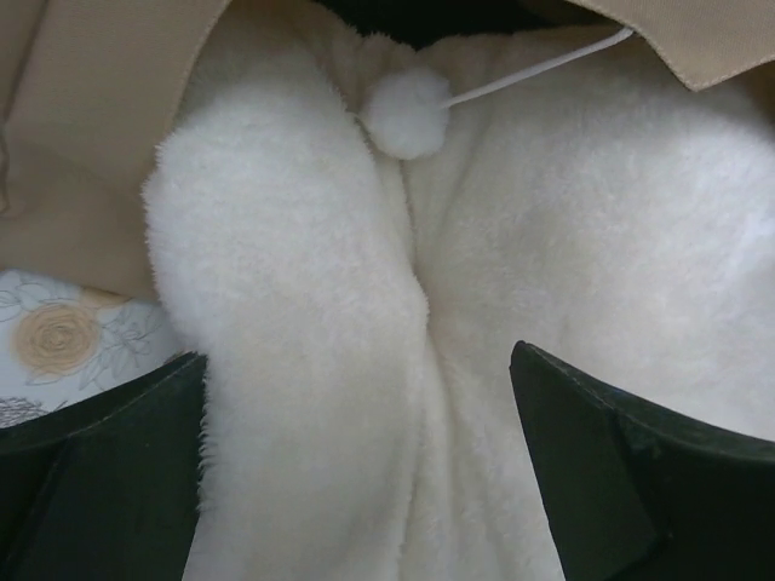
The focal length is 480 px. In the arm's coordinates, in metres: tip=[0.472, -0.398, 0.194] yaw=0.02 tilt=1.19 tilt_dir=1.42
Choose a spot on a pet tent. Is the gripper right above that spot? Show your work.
Pet tent: at (95, 72)
Where the gripper would land: (359, 357)
Error right in the picture ~ -0.092 m
Error up in the picture ~ 0.086 m
Picture right, in the arm's axes = (cos(yaw), sin(yaw)) = (cos(0.02), sin(0.02)) = (1.000, 0.020)
Picture up, in the arm's axes = (-sin(yaw), cos(yaw)) = (-0.020, 1.000)
Move = error right * picture right + error up * picture up = -0.092 * (1.000, 0.020) + 0.086 * (-0.020, 1.000) = (-0.094, 0.084) m
New position = tip + move = (0.472, -0.398) + (-0.094, 0.084) = (0.378, -0.314) m
Distance to move = sqrt((-0.094)**2 + 0.084**2) = 0.126 m
Lined up (within 0.02 m)? 0.126 >= 0.02, so no
